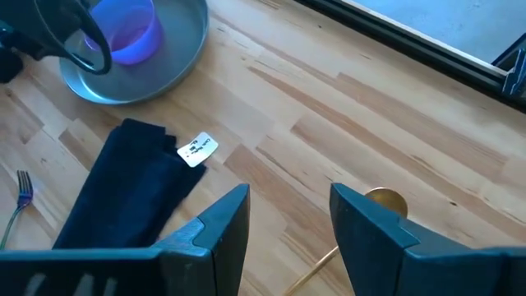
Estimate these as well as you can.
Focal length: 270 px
The axial distance from the jaws to the white tag is 256mm.
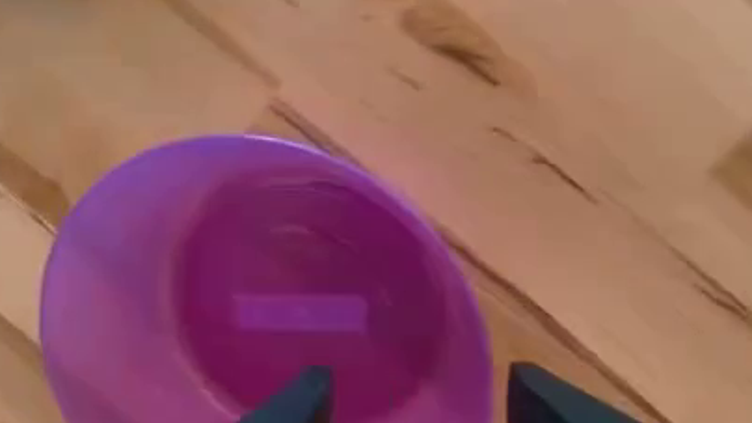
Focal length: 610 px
The axial distance from the jaws to the purple bowl near (261,328) is 72mm.
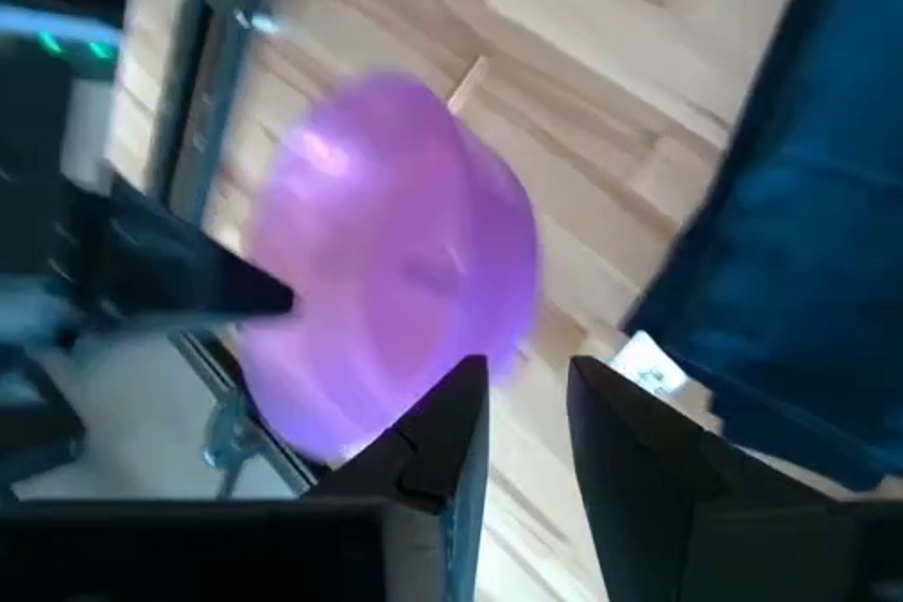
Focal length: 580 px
The axial distance from the jaws to the napkin near (878,226) is 160mm.
